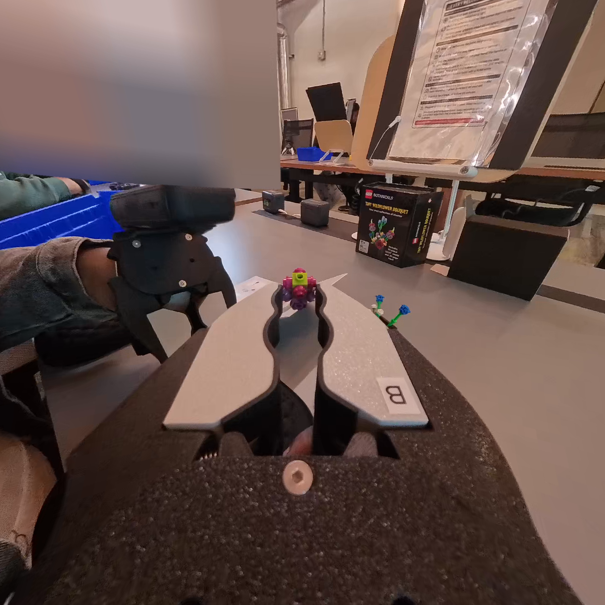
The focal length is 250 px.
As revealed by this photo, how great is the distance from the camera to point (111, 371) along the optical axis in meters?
0.278

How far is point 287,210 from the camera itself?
853mm

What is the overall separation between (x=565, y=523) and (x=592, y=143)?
8.281ft

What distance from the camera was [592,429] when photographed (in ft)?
0.725

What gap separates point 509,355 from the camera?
0.970 ft

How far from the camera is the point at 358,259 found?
0.520m

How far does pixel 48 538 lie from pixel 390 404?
0.222 meters

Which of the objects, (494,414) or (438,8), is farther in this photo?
(438,8)

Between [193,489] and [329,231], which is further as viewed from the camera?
[329,231]

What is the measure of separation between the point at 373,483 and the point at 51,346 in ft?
1.250

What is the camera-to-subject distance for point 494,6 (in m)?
0.385

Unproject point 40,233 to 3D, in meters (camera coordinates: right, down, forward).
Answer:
(-0.480, -0.126, 0.465)

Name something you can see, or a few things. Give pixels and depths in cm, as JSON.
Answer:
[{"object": "blue plastic bin", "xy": [59, 217], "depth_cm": 50.4}, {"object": "grey worktop", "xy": [458, 343], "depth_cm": 31.1}]

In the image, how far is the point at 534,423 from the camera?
0.226 metres

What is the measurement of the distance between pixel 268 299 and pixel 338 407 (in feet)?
0.188

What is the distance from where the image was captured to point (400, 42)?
479 mm

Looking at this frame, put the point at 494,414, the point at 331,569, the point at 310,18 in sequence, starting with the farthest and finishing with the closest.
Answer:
1. the point at 310,18
2. the point at 494,414
3. the point at 331,569

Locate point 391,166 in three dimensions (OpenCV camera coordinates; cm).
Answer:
(18.2, -27.7, 51.9)
